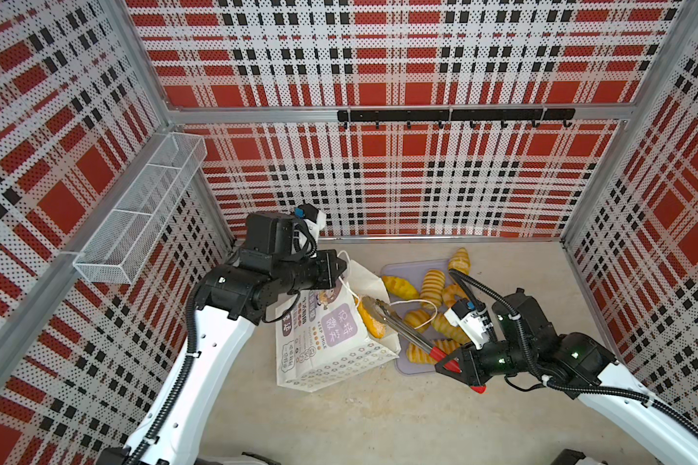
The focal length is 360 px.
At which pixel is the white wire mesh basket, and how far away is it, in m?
(117, 251), 0.693 m
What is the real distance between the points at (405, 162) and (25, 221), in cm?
84.2
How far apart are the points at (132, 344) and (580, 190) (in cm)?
129.8
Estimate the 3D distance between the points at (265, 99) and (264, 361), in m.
0.675
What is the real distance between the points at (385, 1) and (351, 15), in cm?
7.7
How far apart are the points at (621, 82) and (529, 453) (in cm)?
90.8
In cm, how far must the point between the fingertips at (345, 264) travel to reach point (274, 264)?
18.4
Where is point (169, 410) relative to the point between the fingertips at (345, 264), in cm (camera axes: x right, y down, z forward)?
-16.2, 16.9, -30.1
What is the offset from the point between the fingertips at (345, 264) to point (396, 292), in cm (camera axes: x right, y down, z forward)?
11.4, 7.4, 36.9
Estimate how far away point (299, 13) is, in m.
0.759
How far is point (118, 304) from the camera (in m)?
0.763
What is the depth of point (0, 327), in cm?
52.5
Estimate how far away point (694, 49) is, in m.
0.766
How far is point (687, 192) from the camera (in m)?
0.785
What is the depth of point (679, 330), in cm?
80.8
